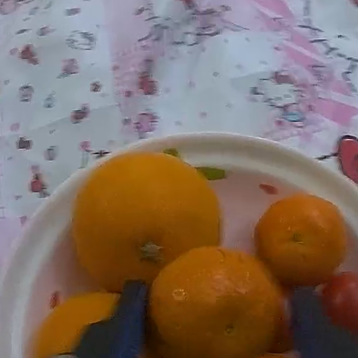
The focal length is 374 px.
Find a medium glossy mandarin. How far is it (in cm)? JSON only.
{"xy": [216, 310], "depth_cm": 9.9}
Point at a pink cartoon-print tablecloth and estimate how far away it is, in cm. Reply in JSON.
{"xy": [216, 12], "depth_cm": 23.5}
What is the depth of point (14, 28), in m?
0.20
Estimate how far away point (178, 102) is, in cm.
20.5
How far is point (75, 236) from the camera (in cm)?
14.5
